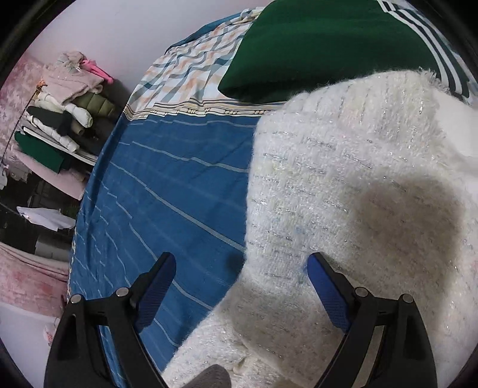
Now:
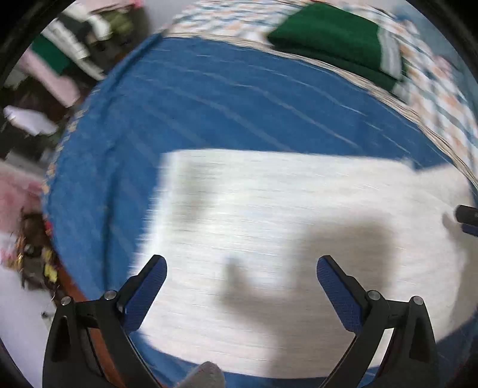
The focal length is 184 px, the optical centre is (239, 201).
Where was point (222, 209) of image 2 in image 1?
out of view
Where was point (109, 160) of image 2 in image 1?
hidden
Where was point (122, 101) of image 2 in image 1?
[100, 233]
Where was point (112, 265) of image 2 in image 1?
out of view
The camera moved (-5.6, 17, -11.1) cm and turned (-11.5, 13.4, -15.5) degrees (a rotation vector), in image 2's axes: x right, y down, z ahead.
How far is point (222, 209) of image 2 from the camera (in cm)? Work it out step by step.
Same point in image 1: out of view, so can't triangulate
Depth by eye ≈ 21.8 cm
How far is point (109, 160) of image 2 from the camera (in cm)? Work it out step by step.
Same point in image 1: hidden, so can't triangulate
Depth by eye ≈ 29.5 cm
